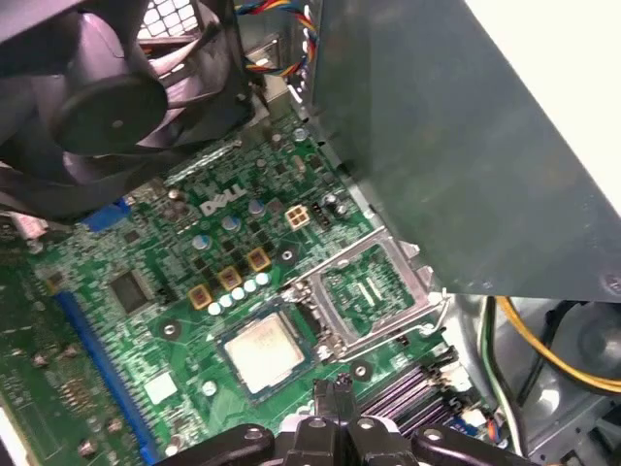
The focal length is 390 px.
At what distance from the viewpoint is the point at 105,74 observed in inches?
4.18

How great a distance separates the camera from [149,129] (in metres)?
0.13

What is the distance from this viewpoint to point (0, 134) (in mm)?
107

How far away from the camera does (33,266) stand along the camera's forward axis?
7.78 inches

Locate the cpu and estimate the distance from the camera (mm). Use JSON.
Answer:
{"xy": [263, 352], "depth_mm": 203}

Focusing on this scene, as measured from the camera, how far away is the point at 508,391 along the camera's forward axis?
8.27 inches

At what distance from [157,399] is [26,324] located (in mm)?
74

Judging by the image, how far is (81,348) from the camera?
190mm

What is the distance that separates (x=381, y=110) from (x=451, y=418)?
0.16 metres

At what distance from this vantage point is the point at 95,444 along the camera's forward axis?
0.16 m

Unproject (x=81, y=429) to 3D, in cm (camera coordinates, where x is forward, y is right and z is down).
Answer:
(15.7, -9.5, 8.0)

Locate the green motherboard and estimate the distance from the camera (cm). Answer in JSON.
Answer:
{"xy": [176, 282], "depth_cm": 21.1}

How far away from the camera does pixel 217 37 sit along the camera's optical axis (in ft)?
0.42

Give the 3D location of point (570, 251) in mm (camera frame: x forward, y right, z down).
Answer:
(98, 67, 4)

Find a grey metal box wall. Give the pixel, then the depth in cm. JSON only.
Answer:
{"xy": [466, 146], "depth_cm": 11.3}

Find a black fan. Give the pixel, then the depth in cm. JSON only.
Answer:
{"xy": [108, 108], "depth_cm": 11.3}

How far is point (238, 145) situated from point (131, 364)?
0.440ft

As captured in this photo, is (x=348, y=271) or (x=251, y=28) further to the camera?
(x=348, y=271)

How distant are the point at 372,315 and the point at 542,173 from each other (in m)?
0.14

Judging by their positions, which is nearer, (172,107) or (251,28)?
(172,107)

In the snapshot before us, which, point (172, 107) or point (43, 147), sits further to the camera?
point (172, 107)
